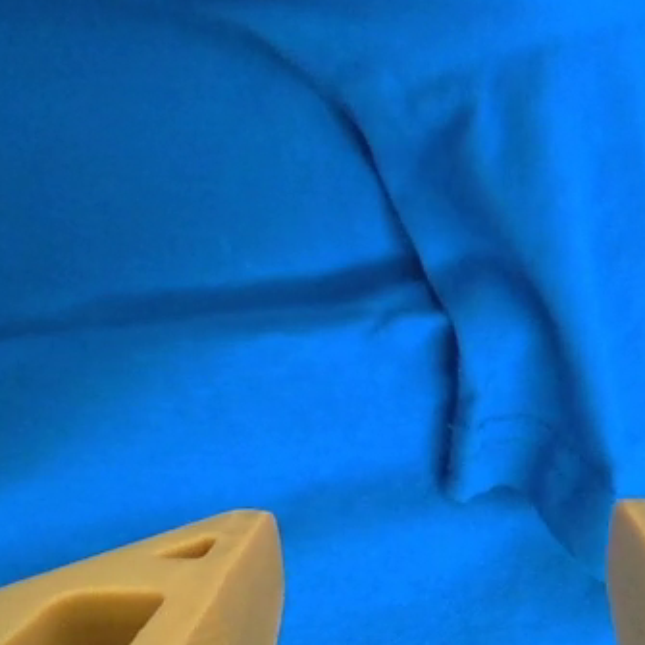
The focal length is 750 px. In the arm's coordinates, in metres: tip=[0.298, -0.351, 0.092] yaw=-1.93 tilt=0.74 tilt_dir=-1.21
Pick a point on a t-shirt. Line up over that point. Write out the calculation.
T-shirt: pixel (478, 364)
Going straight down, the gripper lands at: (254, 439)
Gap right in the picture ≈ 0.049 m
Gap up in the picture ≈ 0.012 m
Picture right, in the arm's axes = (cos(yaw), sin(yaw)) = (cos(-1.93), sin(-1.93)) = (-0.352, -0.936)
Picture up, in the arm's axes = (-sin(yaw), cos(yaw)) = (0.936, -0.352)
Move = gap right × picture right + gap up × picture up = 0.049 × (-0.352, -0.936) + 0.012 × (0.936, -0.352) = (-0.006, -0.050) m
New position = tip + move = (0.298, -0.351) + (-0.006, -0.050) = (0.292, -0.401) m
Distance to move = √((-0.006)² + (-0.050)²) = 0.050 m
Lined up before moving (within 0.02 m)? 0.050 ≥ 0.02, so no
